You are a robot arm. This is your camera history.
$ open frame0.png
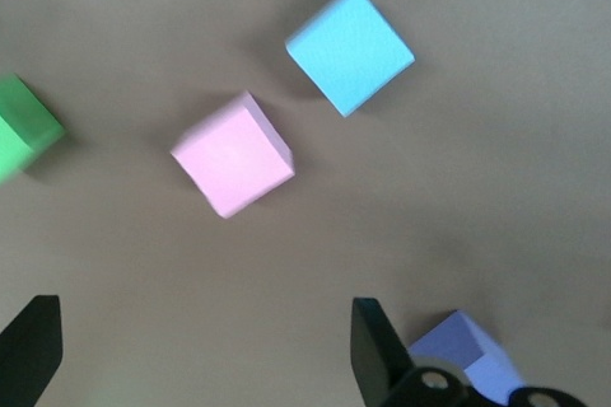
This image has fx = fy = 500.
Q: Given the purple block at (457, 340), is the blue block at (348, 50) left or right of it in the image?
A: left
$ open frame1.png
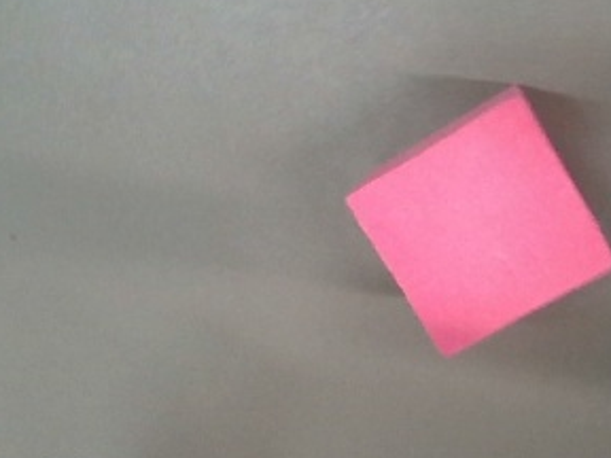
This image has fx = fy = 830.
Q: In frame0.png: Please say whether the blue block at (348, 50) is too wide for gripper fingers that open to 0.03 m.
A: yes
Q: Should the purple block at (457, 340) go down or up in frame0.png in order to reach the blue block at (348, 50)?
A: up
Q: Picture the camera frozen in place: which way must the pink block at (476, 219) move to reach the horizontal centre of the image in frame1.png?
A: left
